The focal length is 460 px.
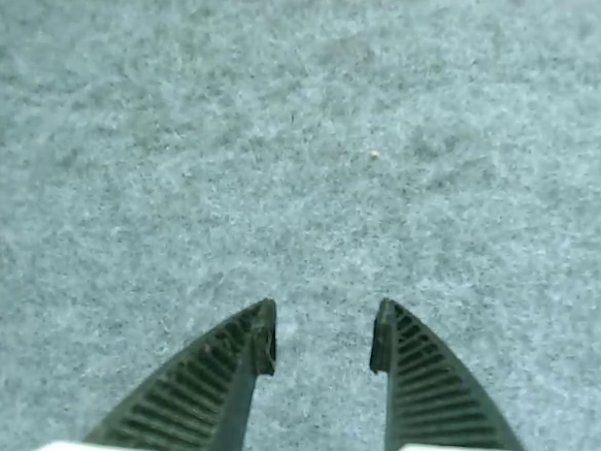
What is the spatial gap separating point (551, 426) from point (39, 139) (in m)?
0.21

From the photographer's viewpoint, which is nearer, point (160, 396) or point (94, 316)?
point (160, 396)

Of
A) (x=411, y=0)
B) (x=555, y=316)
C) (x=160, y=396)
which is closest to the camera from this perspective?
(x=160, y=396)

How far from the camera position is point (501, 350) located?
158 mm

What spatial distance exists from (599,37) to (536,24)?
2.5 cm

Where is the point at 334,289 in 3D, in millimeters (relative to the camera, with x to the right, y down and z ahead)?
(12, 23, 164)

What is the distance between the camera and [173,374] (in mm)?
97

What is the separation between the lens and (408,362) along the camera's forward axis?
4.00 inches

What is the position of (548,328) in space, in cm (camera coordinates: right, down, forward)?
(8.5, 3.5, 15.9)

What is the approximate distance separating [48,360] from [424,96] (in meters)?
0.16

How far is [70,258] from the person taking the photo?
0.17 metres

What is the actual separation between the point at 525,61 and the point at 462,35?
2.6cm

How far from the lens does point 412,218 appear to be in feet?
0.54

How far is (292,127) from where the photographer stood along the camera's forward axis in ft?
0.57

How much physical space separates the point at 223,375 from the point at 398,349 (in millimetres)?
39

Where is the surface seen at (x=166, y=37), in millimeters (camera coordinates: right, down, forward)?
(-51, -72, 180)

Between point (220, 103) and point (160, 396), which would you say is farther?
point (220, 103)

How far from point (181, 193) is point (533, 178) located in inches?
5.01

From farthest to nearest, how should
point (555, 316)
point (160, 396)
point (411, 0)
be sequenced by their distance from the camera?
point (411, 0), point (555, 316), point (160, 396)

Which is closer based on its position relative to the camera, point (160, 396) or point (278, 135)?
point (160, 396)

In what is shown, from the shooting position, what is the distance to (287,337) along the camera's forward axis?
16.2cm

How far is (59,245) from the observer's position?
0.554ft

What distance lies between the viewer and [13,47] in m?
0.18
